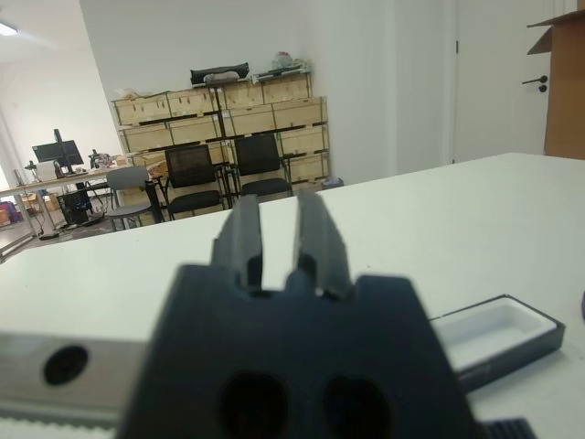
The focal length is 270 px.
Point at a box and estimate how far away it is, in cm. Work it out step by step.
Pixel: (498, 330)
Edges: (486, 301), (518, 368)
Size in pixels = √((518 − 486)² + (368 − 301)²) = 74 px
True size ≈ 5.3 cm
Depth = focal length × true size ÷ size in pixels = 270 × 5.3 ÷ 74 = 19.3 cm
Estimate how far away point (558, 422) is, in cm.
14.2
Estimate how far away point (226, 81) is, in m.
2.751
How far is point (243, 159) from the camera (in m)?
2.739
